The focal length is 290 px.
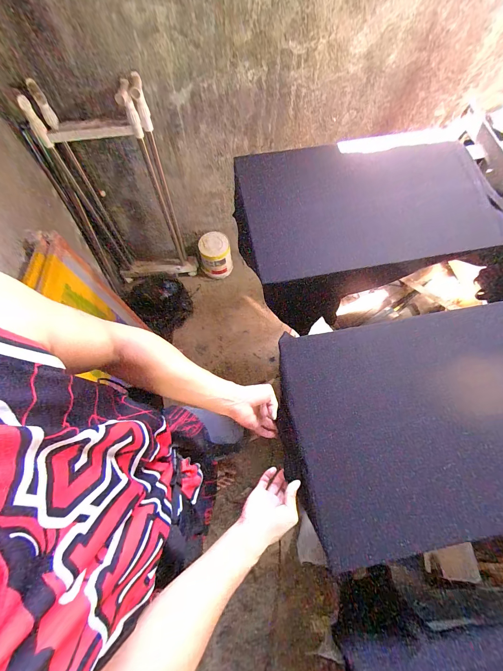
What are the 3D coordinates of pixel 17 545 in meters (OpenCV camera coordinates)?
(-0.156, 0.140, 0.192)

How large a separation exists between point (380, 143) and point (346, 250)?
33.2 cm

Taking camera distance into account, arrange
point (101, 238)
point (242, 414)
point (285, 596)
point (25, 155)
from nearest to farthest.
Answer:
point (242, 414) < point (25, 155) < point (285, 596) < point (101, 238)

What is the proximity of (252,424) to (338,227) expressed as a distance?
795 mm

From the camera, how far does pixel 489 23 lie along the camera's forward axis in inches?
40.90

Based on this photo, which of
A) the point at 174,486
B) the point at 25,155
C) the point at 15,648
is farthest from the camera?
the point at 25,155

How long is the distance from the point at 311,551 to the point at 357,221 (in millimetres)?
1285

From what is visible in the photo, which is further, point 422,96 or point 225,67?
point 422,96

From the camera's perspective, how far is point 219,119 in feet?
3.608

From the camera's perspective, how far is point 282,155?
849 mm

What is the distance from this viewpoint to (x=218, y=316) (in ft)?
5.515

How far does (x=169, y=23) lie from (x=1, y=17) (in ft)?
1.354

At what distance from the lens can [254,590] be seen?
1192 millimetres

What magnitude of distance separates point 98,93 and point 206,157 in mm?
429

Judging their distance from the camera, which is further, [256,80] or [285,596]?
[285,596]

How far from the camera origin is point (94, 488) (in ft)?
0.878

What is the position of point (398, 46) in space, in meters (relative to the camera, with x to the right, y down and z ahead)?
(0.530, -1.041, 1.036)

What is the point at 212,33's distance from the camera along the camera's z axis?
874 millimetres

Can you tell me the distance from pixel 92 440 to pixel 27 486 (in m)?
0.057

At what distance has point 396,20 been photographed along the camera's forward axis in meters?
0.969

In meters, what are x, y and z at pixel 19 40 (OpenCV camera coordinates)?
(-0.608, -0.774, 0.756)

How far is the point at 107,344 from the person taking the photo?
0.398m

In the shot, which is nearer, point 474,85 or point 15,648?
point 15,648
